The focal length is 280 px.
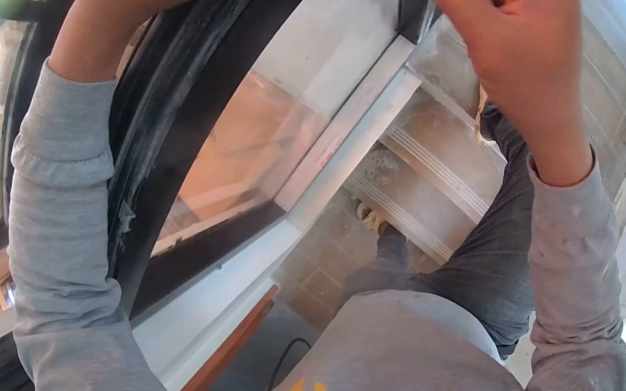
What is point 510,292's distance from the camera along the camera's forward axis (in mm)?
332

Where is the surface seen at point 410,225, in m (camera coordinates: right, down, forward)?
(0.422, 0.129, 1.163)

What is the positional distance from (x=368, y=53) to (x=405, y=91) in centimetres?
18.3

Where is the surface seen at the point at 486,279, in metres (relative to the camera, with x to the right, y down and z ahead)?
(0.272, 0.132, 0.366)

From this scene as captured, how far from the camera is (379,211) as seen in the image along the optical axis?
122.7 cm

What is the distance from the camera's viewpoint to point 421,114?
3.216 feet

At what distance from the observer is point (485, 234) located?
391mm

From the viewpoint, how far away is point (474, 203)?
0.973 m

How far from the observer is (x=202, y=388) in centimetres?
85.1

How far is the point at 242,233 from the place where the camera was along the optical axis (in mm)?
903

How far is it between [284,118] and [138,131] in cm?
84.7

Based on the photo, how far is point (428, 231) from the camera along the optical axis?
3.769 feet

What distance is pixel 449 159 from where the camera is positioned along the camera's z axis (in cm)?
98.7

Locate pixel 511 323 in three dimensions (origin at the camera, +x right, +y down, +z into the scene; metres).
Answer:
(0.318, 0.205, 0.332)
